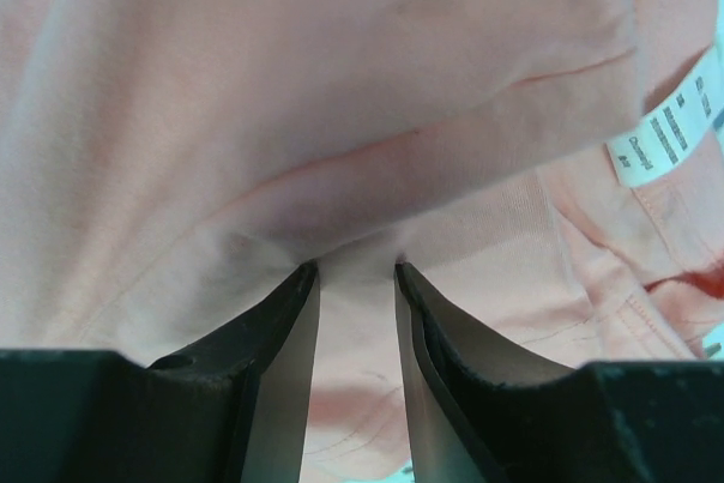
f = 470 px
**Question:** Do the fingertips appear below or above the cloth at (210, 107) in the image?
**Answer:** Below.

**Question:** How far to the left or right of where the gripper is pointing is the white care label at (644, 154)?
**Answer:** Right 0.085 m.

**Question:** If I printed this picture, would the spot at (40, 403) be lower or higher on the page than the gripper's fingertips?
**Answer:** Lower.

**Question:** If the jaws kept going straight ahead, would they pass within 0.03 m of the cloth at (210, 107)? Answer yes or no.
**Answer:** No.

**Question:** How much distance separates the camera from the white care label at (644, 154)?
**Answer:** 0.136 m.

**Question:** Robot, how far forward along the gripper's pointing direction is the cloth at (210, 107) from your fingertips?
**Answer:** 0.011 m.

